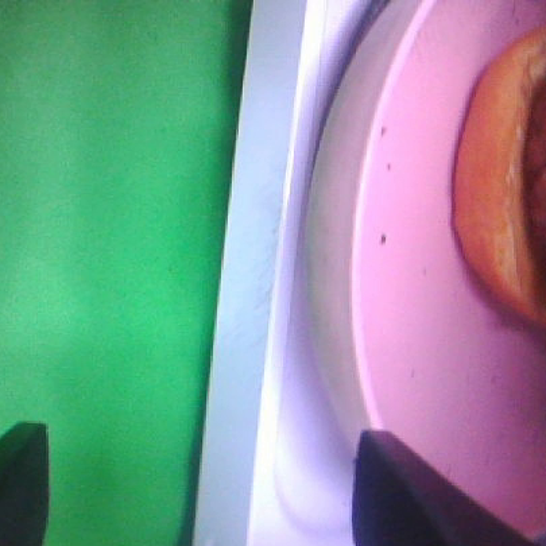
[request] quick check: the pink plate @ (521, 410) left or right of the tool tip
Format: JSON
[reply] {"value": "right"}
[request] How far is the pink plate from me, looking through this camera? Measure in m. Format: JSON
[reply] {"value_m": 0.268}
